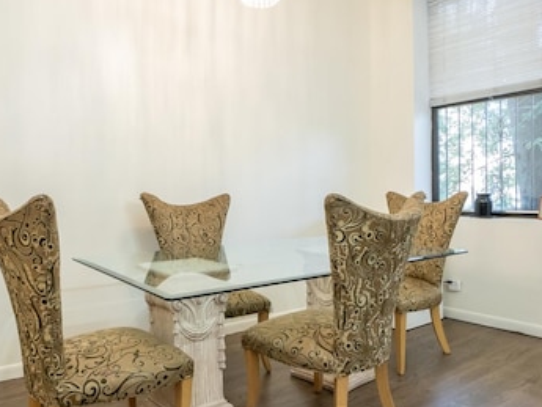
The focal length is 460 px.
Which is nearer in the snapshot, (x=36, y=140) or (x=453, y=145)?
(x=36, y=140)

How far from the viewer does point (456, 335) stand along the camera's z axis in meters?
3.60

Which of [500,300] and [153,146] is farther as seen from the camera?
[500,300]

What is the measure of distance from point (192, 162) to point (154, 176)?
1.08ft

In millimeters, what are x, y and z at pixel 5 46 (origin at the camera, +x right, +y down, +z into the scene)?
(-1551, -917, 2482)

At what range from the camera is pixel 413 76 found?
4301 mm

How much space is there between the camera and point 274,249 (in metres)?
2.92

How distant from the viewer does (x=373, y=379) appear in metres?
2.72

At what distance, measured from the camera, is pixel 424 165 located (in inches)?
172

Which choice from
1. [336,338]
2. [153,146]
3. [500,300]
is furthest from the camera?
[500,300]

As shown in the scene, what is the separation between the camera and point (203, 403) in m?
2.00

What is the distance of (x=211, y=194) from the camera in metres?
3.39

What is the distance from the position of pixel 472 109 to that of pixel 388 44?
3.18ft

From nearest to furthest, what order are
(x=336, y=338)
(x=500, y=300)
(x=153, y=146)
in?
(x=336, y=338) → (x=153, y=146) → (x=500, y=300)

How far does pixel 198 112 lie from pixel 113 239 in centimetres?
112

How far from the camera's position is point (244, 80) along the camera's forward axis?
3.62m

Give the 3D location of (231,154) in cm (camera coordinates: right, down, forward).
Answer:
(-32, -38, 353)

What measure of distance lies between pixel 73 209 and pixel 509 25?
362cm

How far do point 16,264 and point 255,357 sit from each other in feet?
3.94

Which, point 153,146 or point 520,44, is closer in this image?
point 153,146

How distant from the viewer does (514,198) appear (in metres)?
3.90

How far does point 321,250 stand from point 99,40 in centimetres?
194

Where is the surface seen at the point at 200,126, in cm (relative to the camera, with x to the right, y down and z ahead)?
(-54, -57, 334)
